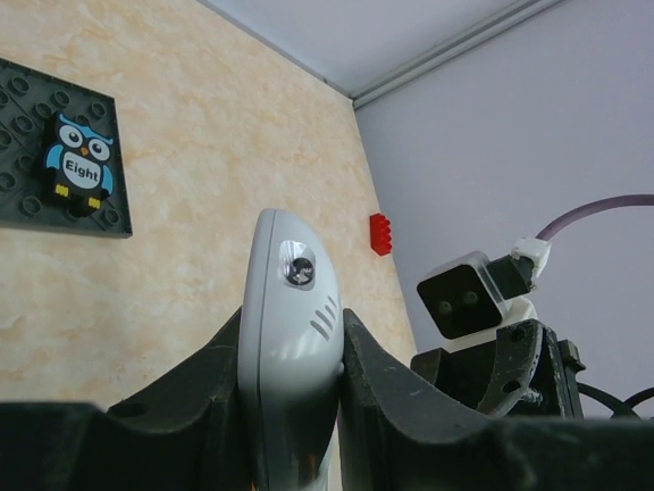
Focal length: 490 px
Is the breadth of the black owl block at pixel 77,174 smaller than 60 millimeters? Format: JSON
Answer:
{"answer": true}
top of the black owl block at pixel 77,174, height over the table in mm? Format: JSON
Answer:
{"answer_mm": 31}
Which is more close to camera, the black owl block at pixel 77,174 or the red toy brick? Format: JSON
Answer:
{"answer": "black owl block"}
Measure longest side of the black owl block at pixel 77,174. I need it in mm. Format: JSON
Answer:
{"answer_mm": 70}
